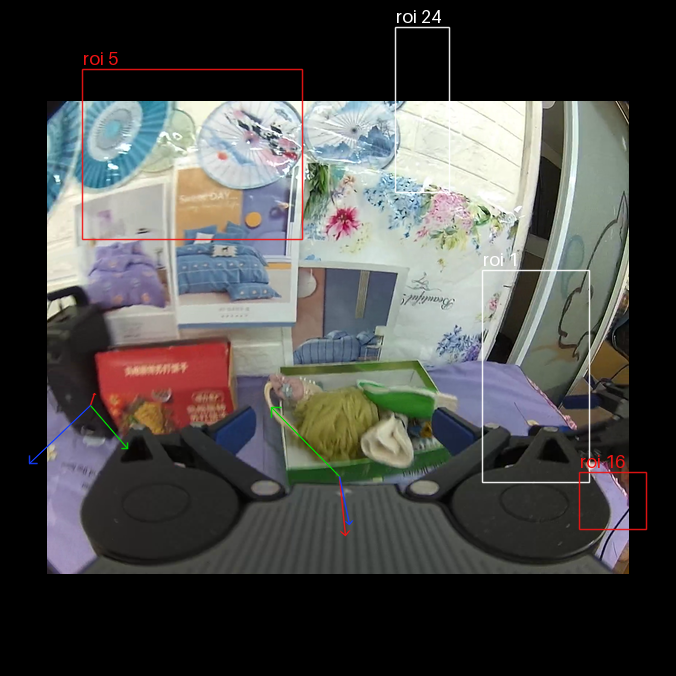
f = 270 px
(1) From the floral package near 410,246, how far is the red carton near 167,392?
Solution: 467 mm
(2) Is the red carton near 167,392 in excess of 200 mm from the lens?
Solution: Yes
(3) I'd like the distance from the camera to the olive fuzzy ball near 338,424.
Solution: 367 mm
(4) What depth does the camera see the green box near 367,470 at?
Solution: 355 mm
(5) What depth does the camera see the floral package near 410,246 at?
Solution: 456 mm
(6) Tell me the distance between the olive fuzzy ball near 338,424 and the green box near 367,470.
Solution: 79 mm
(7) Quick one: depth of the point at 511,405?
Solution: 552 mm
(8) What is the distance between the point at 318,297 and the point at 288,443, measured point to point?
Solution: 241 mm
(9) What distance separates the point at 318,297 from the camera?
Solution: 454 mm
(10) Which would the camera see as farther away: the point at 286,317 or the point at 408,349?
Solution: The point at 408,349
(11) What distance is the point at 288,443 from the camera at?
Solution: 378 mm
